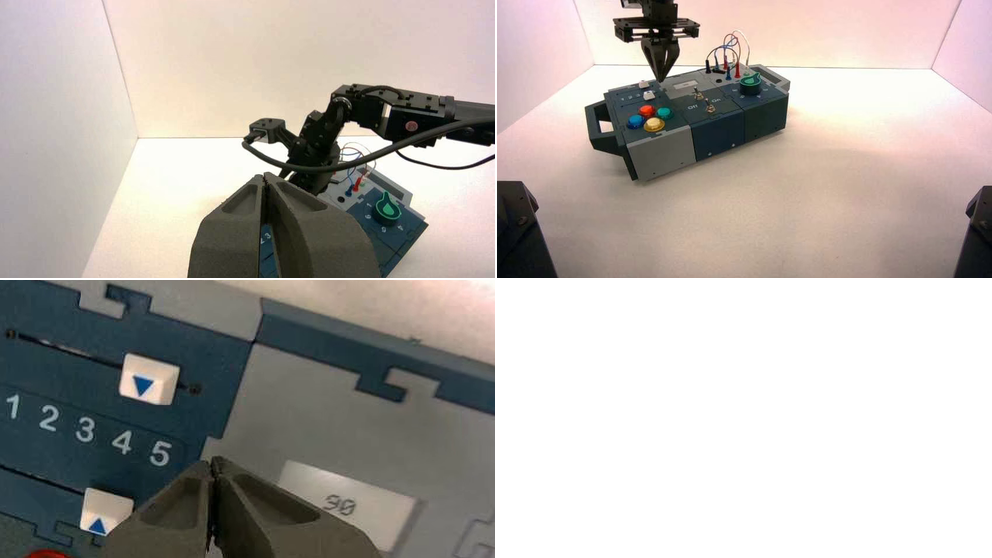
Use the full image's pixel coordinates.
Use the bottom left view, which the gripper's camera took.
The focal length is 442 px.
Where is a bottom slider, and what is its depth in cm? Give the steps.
Position in the image: (106, 513)
Endpoints: (100, 534), (110, 493)
Apparent size = √((110 - 100)² + (534 - 493)²) = 42 px
Real size ≈ 1.5 cm
Distance = focal length × real size / apparent size = 442 × 1.5 / 42 = 15.8 cm
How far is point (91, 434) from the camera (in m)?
0.17
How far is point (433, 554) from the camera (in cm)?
16.2
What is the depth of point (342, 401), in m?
0.15
